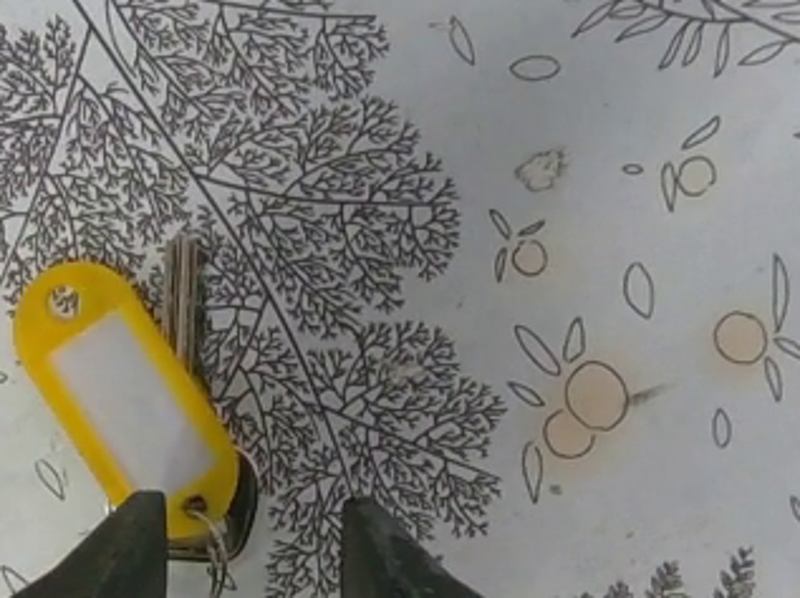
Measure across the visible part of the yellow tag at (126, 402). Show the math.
Physical span ≈ 2.1 cm
Opposite edges: (72, 437), (183, 367)
Span in the image = √((183 − 72)² + (437 − 367)²) = 131 px
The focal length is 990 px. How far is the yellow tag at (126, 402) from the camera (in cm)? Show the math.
Distance from the camera = focal length × physical span ÷ span in the image = 990 × 2.1 ÷ 131 = 15.9 cm
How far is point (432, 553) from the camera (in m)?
0.161
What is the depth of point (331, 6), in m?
0.155
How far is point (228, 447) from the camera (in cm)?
15.6
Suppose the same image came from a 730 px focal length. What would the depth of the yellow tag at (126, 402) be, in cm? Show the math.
Distance from the camera = focal length × physical span ÷ span in the image = 730 × 2.1 ÷ 131 = 11.7 cm
